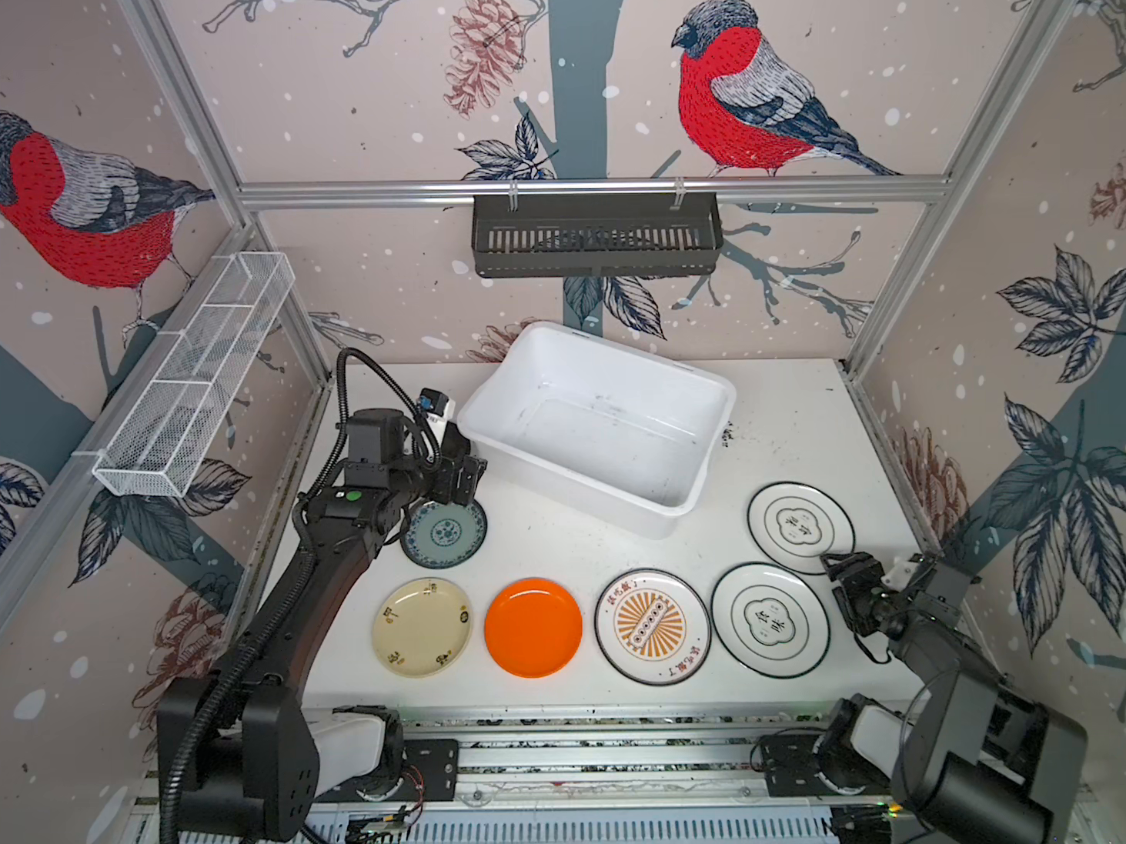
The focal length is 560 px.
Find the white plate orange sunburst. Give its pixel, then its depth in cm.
(652, 624), 86.9 cm
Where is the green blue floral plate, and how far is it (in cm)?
(435, 535), 97.5 cm
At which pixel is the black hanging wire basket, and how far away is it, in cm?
(572, 235), 107.1 cm
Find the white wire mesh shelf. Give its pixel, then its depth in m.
(212, 334), 0.854 m
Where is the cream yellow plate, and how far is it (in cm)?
(423, 622), 87.6 cm
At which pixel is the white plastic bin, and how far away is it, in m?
(619, 431), 1.128 m
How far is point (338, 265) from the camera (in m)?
1.083
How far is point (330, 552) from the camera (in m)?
0.530
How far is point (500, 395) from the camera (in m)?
1.024
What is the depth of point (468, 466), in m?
0.759
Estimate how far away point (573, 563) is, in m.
0.947
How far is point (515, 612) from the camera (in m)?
0.881
